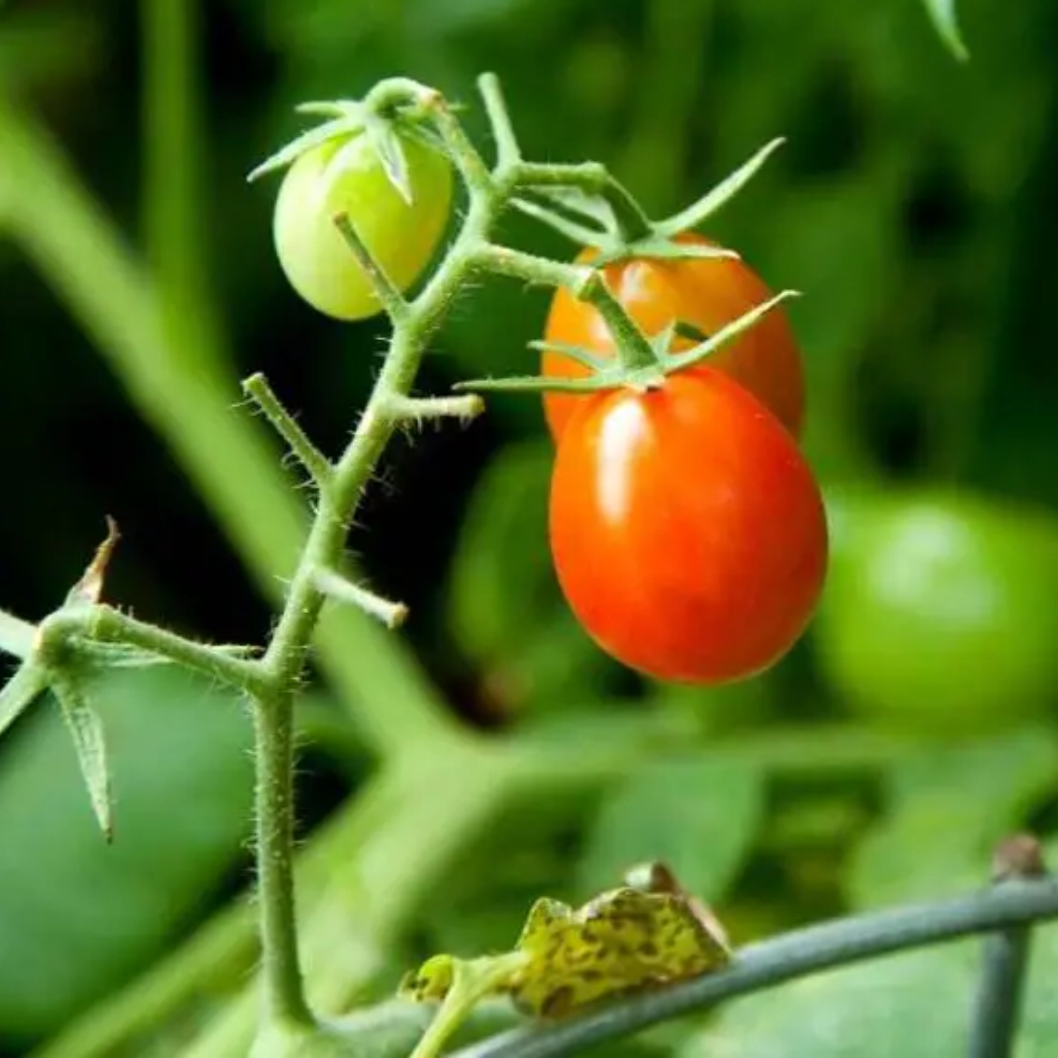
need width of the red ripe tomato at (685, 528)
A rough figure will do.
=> 3 cm
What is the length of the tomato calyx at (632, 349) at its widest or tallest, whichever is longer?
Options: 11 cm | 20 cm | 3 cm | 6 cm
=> 3 cm
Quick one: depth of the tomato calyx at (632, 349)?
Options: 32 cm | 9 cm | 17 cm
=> 32 cm
